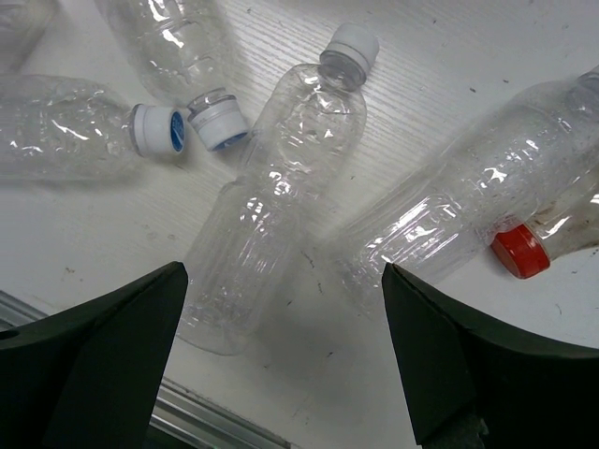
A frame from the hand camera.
If someone accidentally deleted half the image and the red-labelled bottle at [562, 229] survived, which half went, right or left?
left
Is the red cap at [518, 250] inside a full-height crop that spans from the image's right edge to the gripper?
yes
Suppose another picture is butted against this photo's left edge. Is the red-labelled bottle at [562, 229] nearer that shared border than the opposite edge?
no
